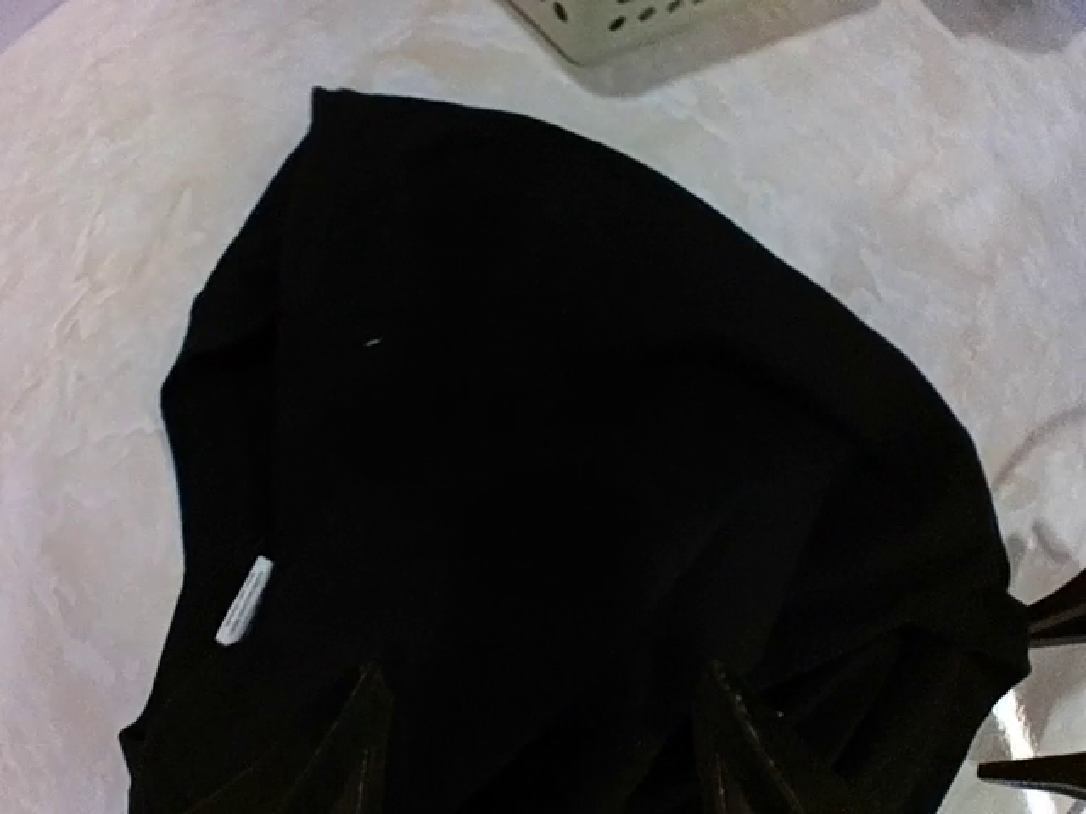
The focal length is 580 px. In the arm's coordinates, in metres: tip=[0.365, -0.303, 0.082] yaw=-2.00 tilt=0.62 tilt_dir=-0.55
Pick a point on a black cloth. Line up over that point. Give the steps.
Black cloth: pixel (552, 448)
Going straight down, the gripper lands at: (525, 637)
Offset right in the picture ≈ 0.008 m
Offset up in the picture ≈ 0.050 m
Picture right, in the arm's axes = (cos(yaw), sin(yaw)) = (cos(-2.00), sin(-2.00)) = (-0.416, -0.909)
Picture up, in the arm's axes = (-sin(yaw), cos(yaw)) = (0.909, -0.416)
Move = offset right * picture right + offset up * picture up = 0.008 * (-0.416, -0.909) + 0.050 * (0.909, -0.416) = (0.042, -0.028) m
New position = tip + move = (0.365, -0.303) + (0.042, -0.028) = (0.407, -0.331) m
Length of the move = sqrt(0.042^2 + (-0.028)^2) = 0.050 m
Already lined up (within 0.02 m)? 0.050 >= 0.02, so no
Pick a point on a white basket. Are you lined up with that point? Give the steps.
White basket: pixel (586, 29)
Going straight down, the gripper lands at: (525, 637)
Offset right in the picture ≈ 0.021 m
Offset up in the picture ≈ 0.201 m
Picture right, in the arm's axes = (cos(yaw), sin(yaw)) = (cos(-2.00), sin(-2.00)) = (-0.416, -0.909)
Picture up, in the arm's axes = (-sin(yaw), cos(yaw)) = (0.909, -0.416)
Move = offset right * picture right + offset up * picture up = 0.021 * (-0.416, -0.909) + 0.201 * (0.909, -0.416) = (0.174, -0.103) m
New position = tip + move = (0.365, -0.303) + (0.174, -0.103) = (0.539, -0.406) m
Length of the move = sqrt(0.174^2 + (-0.103)^2) = 0.202 m
Lined up (within 0.02 m)? 0.202 >= 0.02, so no
